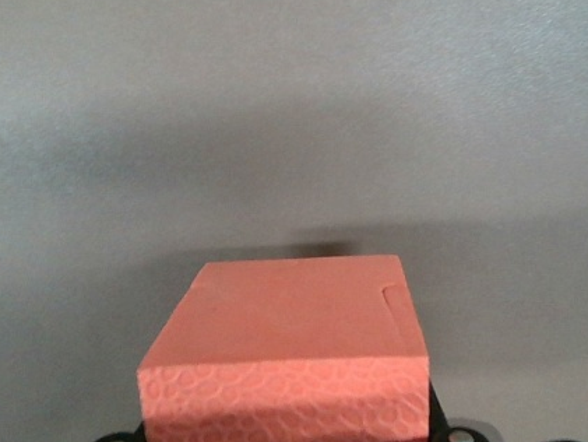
Pixel (429, 118) sits deeper in the scene than pixel (331, 305), by 5.6 cm.
Pixel (137, 266) sits deeper in the scene than pixel (521, 67), by 3.1 cm.
Looking through the camera, pixel (141, 133) is about 20.0 cm away.
From the lens, pixel (342, 98) is about 19.0 cm away.
